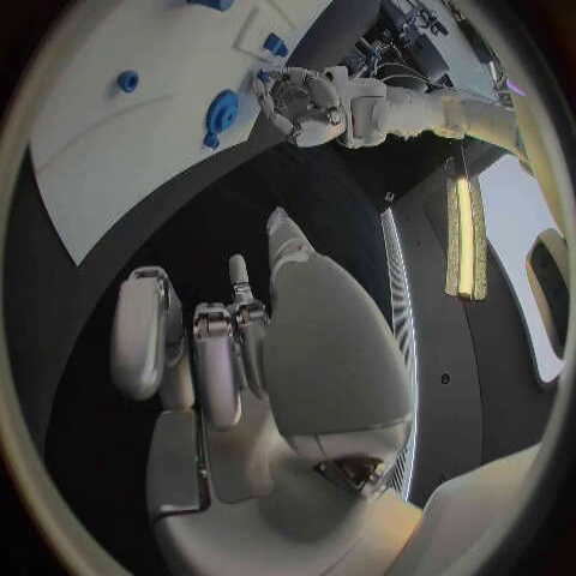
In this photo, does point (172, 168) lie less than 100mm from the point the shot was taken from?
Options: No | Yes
No
